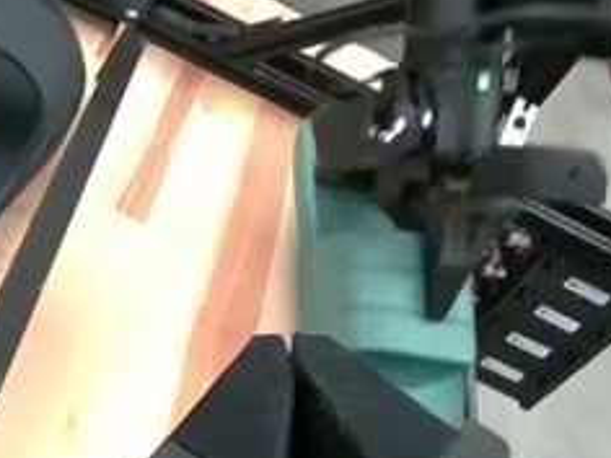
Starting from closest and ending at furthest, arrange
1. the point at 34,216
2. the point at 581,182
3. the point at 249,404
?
1. the point at 249,404
2. the point at 34,216
3. the point at 581,182

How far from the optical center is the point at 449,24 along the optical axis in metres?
0.476

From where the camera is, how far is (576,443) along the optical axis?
7.303 feet

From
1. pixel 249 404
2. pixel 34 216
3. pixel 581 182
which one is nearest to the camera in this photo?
pixel 249 404

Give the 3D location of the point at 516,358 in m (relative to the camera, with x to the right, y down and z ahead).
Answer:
(0.214, 0.133, 0.890)

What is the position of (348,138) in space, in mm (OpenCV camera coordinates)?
(23, -52, 489)

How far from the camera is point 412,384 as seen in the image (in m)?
0.532

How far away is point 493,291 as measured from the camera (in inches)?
33.45

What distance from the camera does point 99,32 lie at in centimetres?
68.7

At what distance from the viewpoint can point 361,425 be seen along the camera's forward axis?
0.253 ft

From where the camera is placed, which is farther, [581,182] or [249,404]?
[581,182]

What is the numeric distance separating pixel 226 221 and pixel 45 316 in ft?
0.574

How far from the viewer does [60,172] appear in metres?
0.295

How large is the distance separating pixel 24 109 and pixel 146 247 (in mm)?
268

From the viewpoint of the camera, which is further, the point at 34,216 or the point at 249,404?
the point at 34,216

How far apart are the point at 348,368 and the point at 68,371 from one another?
15.19 inches

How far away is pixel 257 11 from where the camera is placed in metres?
0.840

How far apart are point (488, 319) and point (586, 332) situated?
0.319 feet

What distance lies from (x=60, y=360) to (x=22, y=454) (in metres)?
0.062

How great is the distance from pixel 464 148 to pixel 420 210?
52mm

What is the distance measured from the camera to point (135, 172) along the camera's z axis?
0.589 meters

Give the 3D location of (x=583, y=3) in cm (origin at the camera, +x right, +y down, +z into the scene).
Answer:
(14.1, -11.6, 44.5)
